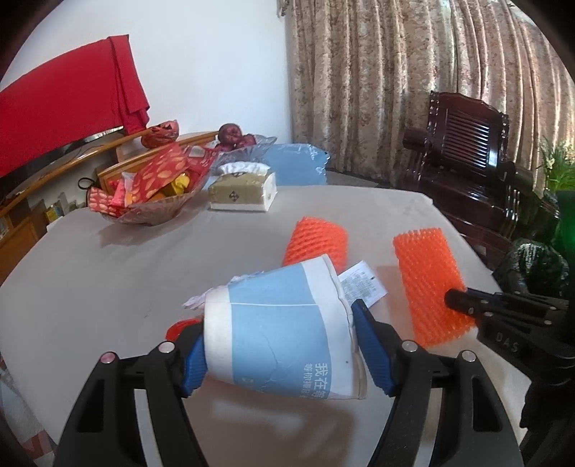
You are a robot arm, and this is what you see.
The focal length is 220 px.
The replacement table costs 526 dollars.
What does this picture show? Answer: A black robotic gripper is at a light grey table holding a rounded blue-and-white item, with orange-red objects, a basket of items, a dark chair and a curtain beyond it.
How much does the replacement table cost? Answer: The replacement table costs 526 dollars.
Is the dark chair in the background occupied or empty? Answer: Empty
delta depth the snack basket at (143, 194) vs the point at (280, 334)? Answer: 229 millimetres
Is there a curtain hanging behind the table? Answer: Yes, a curtain hangs behind the table.
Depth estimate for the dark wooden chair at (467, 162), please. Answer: 1142 millimetres
